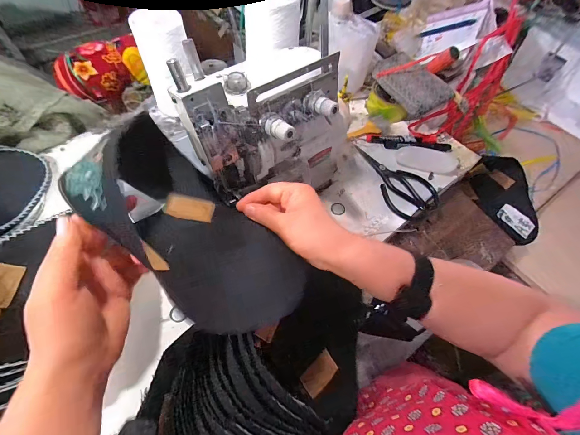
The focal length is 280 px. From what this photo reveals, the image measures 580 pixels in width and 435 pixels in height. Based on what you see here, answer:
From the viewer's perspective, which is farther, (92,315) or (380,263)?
(380,263)

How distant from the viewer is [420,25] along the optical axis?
668 millimetres

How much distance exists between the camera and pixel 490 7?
0.534 meters

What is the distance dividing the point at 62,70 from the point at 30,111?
0.763 meters

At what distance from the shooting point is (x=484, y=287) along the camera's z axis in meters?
0.299

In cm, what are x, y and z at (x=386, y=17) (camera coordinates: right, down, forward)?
(22.6, -46.9, 64.8)

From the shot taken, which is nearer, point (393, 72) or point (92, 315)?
point (92, 315)

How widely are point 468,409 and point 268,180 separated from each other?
307 mm

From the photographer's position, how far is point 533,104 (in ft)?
2.312

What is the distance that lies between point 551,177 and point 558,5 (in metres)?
0.416

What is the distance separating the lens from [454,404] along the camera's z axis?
0.705 ft

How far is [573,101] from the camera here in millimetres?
692

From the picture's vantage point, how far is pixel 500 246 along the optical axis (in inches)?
20.95

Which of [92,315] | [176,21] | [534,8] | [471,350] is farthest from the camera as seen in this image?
[534,8]

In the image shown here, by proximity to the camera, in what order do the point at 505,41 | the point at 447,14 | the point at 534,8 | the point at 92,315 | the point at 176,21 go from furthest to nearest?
the point at 534,8 > the point at 447,14 > the point at 505,41 > the point at 176,21 > the point at 92,315

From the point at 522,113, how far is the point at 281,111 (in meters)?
0.734

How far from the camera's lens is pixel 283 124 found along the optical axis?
29.6 cm

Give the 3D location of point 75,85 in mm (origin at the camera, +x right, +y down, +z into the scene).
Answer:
(-793, -487, 1023)

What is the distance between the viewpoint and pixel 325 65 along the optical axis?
1.089ft

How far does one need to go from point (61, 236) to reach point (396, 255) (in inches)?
11.85

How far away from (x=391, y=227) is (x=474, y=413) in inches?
12.00

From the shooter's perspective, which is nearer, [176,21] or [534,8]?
[176,21]

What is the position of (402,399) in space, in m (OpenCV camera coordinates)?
(0.108, 0.175, 0.265)
